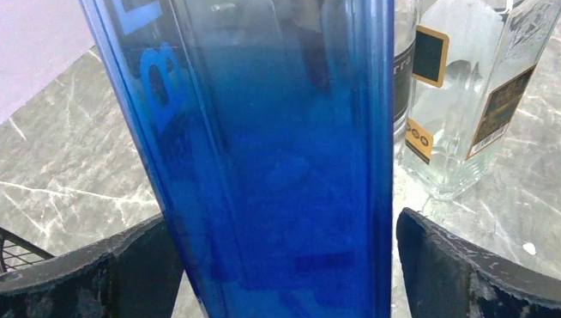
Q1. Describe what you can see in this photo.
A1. A tall, see-through blue bottle with flat sides stands up close between two dark gripper fingers. Behind it on the right are a clear, square-sided glass bottle with black and orange labels and part of another bottle with a dark label. They are on a grey marbled surface with pale veins.

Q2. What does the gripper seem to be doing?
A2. Grasping or handling a blue bottle.

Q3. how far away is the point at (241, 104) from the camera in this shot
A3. 8.9 cm

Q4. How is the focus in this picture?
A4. The image is a little soft, especially on the blue object close to the camera.

